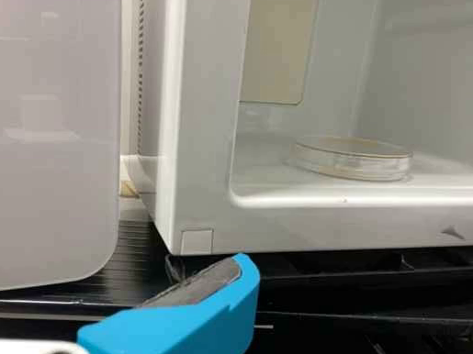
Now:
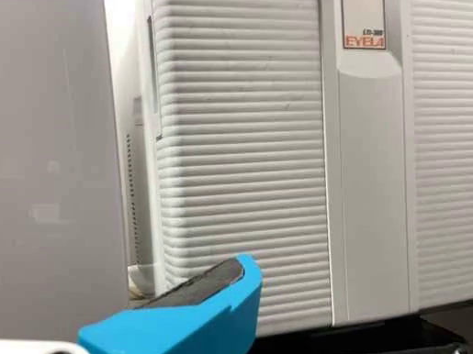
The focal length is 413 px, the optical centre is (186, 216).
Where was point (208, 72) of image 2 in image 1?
out of view
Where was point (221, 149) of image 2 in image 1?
out of view
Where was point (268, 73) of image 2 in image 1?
out of view
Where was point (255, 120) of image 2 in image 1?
out of view
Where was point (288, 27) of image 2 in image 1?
out of view
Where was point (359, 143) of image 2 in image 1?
out of view
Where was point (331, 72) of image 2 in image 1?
out of view
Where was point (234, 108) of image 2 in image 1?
out of view
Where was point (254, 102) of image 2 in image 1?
out of view
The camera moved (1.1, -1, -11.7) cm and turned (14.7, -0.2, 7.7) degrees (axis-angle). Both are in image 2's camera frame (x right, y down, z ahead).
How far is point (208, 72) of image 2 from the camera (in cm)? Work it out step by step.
In image 1: out of view, so can't triangulate
Depth ≈ 33.8 cm
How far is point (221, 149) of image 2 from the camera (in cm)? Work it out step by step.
In image 1: out of view, so can't triangulate
Depth ≈ 34.6 cm
